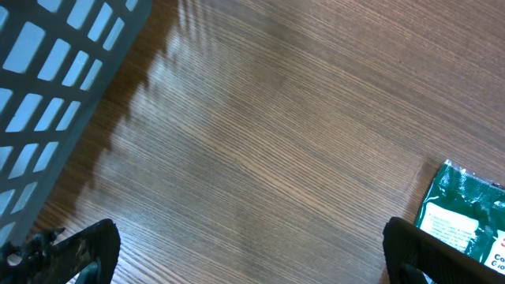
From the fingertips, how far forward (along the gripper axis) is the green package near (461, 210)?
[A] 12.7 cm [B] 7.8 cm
[A] 12.7 cm
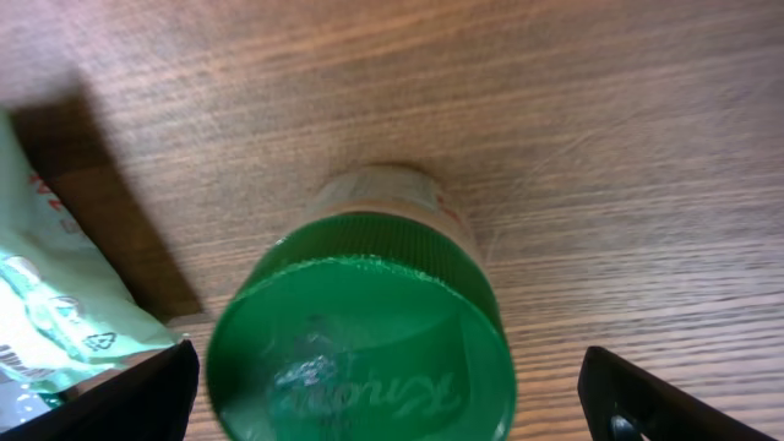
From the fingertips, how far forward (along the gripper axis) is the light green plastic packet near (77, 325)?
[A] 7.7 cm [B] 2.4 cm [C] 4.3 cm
[C] 4.3 cm
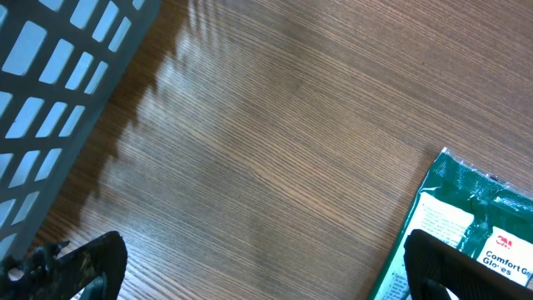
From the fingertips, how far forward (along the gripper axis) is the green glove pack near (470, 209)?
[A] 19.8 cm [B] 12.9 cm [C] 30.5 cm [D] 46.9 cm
[B] 12.9 cm
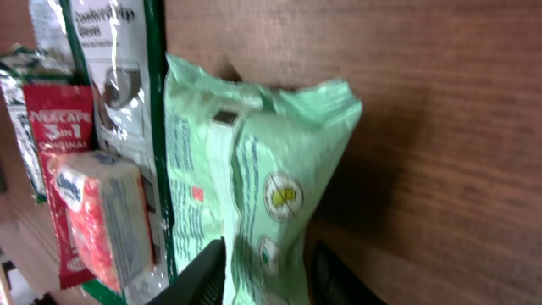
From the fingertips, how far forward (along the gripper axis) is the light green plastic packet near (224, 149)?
1.2 cm
